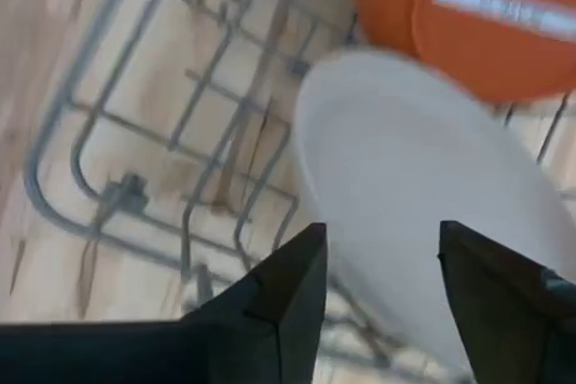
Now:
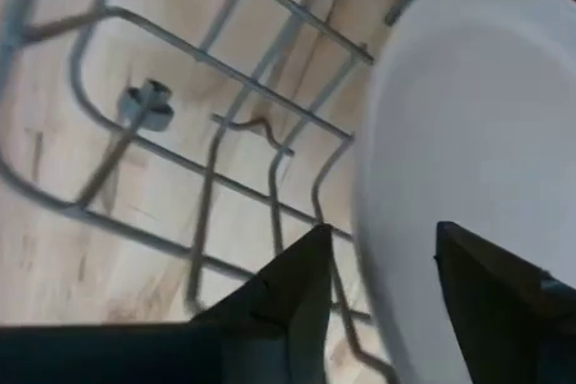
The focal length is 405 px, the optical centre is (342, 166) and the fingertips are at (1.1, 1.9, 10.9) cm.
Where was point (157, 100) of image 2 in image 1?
[136, 186]
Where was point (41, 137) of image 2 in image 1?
[24, 244]
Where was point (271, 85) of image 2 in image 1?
[229, 162]
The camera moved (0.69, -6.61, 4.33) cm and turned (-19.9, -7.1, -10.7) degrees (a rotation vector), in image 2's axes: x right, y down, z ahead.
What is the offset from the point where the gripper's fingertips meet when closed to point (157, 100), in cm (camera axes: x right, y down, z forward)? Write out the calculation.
In image 1: (136, 186)
Lens distortion: small
With the camera's turn undone = (136, 186) rotated by (19.9, 7.1, 10.7) degrees = (199, 10)
Disparity in y = 10 - 100 = -90 px
Pixels from centre = 10 - 166 = -156 px
Depth = (focal length × move down - pixels from centre × move ahead) / disparity = (405 × (-6.61) - (-156) × 4.33) / (-90) = (-2677.05 - (-675.48)) / (-90) = -2001.57 / (-90) = 22.2 cm
Right of the camera = (x - centre x) × depth / focal length = (157 - 342) × 22.2 / 405 = -10.1 cm
Down from the camera = (y - centre y) × depth / focal length = (100 - 166) × 22.2 / 405 = -3.6 cm
From the fingertips = (right, down, depth) - fingertips = (-10.1, -3.6, 22.2) - (1.1, 1.9, 10.9) = (-11.2, -5.5, 11.3) cm
Would the fingertips close on that exact spot? no
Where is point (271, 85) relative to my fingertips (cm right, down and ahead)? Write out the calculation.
In image 1: (229, 162)
Lens distortion: small
With the camera's turn undone = (229, 162) rotated by (19.9, 7.1, 10.7) degrees = (292, 0)
Disparity in y = 0 - 85 = -85 px
Pixels from centre = 0 - 166 = -166 px
Depth = (focal length × move down - pixels from centre × move ahead) / disparity = (405 × (-6.61) - (-166) × 4.33) / (-85) = (-2677.05 - (-718.78)) / (-85) = -1958.27 / (-85) = 23.0 cm
Right of the camera = (x - centre x) × depth / focal length = (271 - 342) × 23.0 / 405 = -4.0 cm
Down from the camera = (y - centre y) × depth / focal length = (85 - 166) × 23.0 / 405 = -4.6 cm
From the fingertips = (right, down, depth) - fingertips = (-4.0, -4.6, 23.0) - (1.1, 1.9, 10.9) = (-5.1, -6.5, 12.1) cm
Would the fingertips close on that exact spot? no
